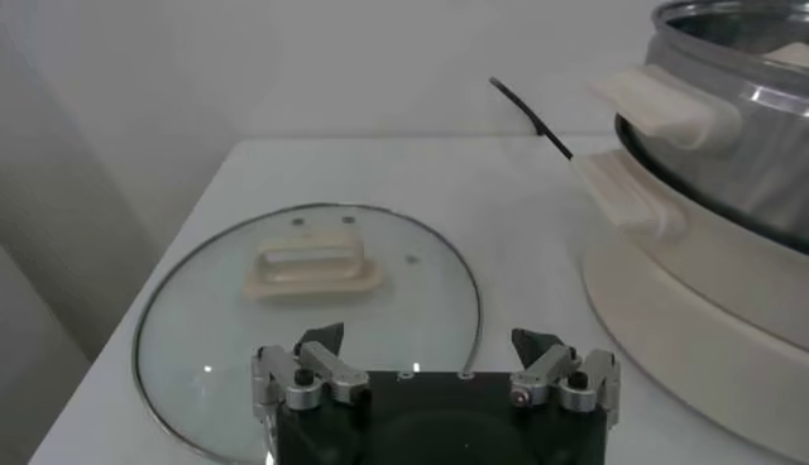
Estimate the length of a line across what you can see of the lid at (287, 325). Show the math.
Real size ≈ 27.9 cm
Endpoints: (140, 393), (454, 249)
Apparent size = √((454 − 140)² + (393 − 249)²) = 345 px
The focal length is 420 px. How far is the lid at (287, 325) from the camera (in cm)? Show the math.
Depth = focal length × real size / apparent size = 420 × 27.9 / 345 = 34.0 cm
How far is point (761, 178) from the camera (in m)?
0.203
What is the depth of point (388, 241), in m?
0.417
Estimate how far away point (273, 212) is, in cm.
44.9
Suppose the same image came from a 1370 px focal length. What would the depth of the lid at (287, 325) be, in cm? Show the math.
Depth = focal length × real size / apparent size = 1370 × 27.9 / 345 = 110.8 cm
